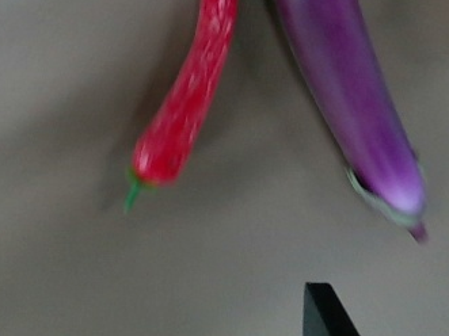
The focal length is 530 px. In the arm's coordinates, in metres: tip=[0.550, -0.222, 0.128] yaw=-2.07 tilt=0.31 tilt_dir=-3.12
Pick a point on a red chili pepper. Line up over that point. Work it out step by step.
Red chili pepper: pixel (162, 149)
Where the gripper would land: (124, 124)
Gap right in the picture ≈ 0.018 m
Gap up in the picture ≈ -0.006 m
Picture right, in the arm's axes = (cos(yaw), sin(yaw)) = (cos(-2.07), sin(-2.07)) = (-0.479, -0.878)
Picture up, in the arm's axes = (-sin(yaw), cos(yaw)) = (0.878, -0.479)
Move = gap right × picture right + gap up × picture up = 0.018 × (-0.479, -0.878) + (-0.006) × (0.878, -0.479) = (-0.014, -0.013) m
Goal = tip + move = (0.550, -0.222) + (-0.014, -0.013) = (0.536, -0.235) m
Distance to move = √((-0.014)² + (-0.013)²) = 0.019 m
Lined up to begin with (within 0.02 m)? 0.019 < 0.02, so yes
